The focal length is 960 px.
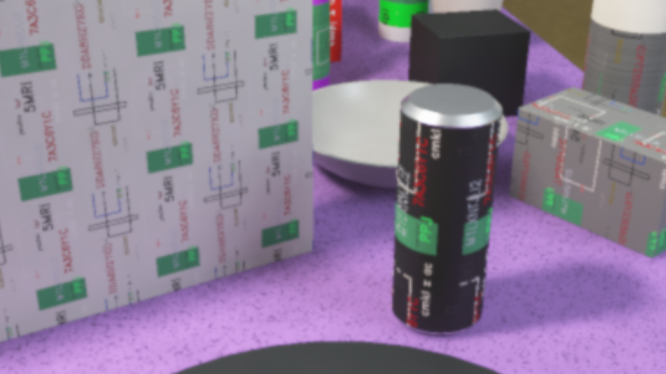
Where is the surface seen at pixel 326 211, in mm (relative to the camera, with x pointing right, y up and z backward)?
(-4, -17, -669)

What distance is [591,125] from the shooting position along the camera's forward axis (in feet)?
2.074

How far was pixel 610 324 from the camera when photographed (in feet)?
1.789

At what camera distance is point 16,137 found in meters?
0.491

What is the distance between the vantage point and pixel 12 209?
0.505 metres

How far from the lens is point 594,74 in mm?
729

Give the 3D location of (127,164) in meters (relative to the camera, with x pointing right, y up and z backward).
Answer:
(-0.109, 0.012, -0.528)

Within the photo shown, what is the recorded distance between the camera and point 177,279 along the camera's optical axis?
1.882 ft

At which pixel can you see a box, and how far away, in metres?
[33,118], 0.492 metres

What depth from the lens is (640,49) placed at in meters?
0.700

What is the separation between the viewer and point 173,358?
0.518m
